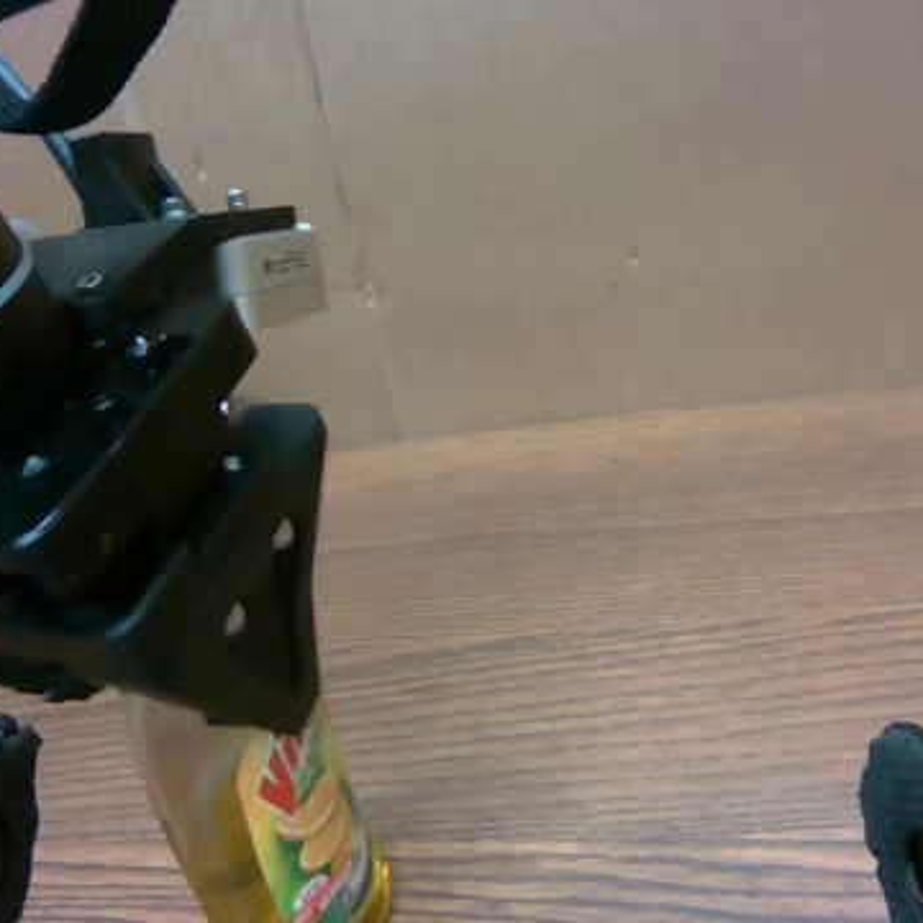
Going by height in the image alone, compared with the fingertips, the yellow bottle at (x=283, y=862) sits lower.
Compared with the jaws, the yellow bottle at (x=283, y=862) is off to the left.
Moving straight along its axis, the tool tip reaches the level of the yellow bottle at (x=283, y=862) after 0.087 m.
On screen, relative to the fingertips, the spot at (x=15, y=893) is lower.
